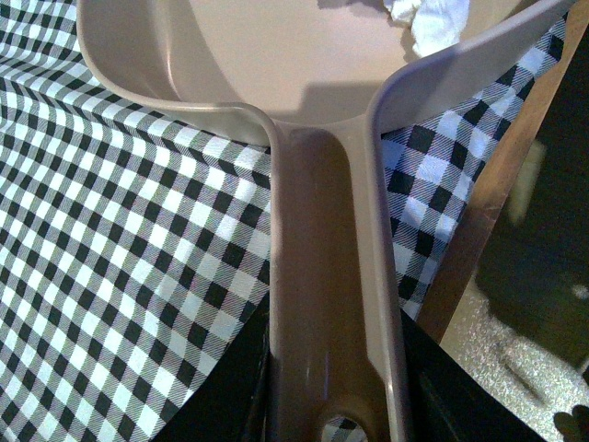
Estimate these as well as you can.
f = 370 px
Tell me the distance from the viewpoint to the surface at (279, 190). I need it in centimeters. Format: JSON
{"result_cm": 9.2}
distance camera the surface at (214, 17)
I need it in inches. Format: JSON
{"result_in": 8.0}
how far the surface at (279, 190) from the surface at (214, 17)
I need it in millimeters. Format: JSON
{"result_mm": 160}
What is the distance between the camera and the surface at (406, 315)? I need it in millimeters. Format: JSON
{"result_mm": 87}
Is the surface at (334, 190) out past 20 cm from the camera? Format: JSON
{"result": false}
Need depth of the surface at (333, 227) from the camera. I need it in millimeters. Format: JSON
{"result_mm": 99}
